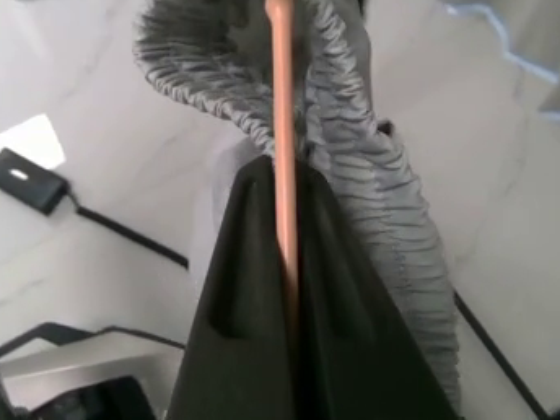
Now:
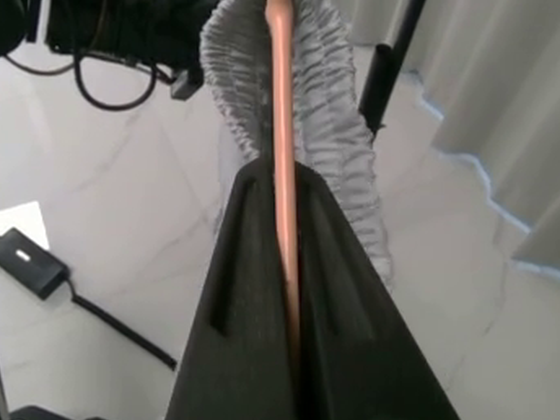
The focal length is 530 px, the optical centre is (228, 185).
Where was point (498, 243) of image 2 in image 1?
[519, 97]
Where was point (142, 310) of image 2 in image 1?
[148, 214]
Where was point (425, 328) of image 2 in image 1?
[442, 197]
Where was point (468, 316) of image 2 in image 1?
[486, 180]
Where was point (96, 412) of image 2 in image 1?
[113, 321]
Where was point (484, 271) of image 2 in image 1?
[503, 129]
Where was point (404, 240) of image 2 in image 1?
[415, 107]
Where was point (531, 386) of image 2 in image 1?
[555, 243]
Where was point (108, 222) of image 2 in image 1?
[101, 128]
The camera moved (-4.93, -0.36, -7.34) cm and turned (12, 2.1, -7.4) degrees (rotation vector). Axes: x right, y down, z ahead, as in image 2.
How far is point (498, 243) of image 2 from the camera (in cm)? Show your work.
In image 1: (519, 97)
Lens distortion: small
With the camera's turn undone = (519, 97) rotated by (-12, -2.1, 7.4) degrees = (494, 245)
Shift in x = 494 − 498 = -4 px, too small to triangulate
Depth by eye ≈ 140.8 cm
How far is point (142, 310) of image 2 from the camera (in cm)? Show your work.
In image 1: (148, 214)
Lens distortion: small
With the camera's turn undone = (148, 214) rotated by (-12, -2.1, 7.4) degrees = (115, 316)
Shift in x = 115 − 142 = -27 px
Pixels from centre = 115 − 228 = -113 px
Depth = (focal length × move right − pixels from centre × move ahead) ÷ shift = (530 × (-4.93) − (-113) × (-7.34)) ÷ (-27) = (-2612.9 − 829.42) ÷ (-27) = -3442.32 ÷ (-27) = 127.5 cm
